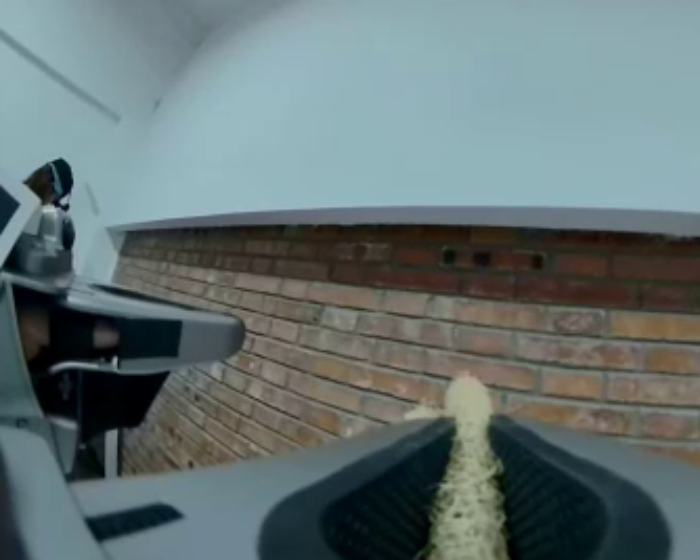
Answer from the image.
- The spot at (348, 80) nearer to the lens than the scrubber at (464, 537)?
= No.
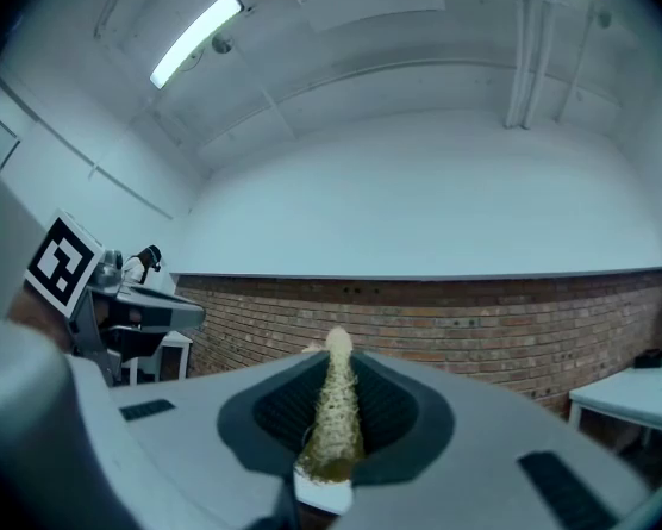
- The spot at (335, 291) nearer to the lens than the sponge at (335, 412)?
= No.
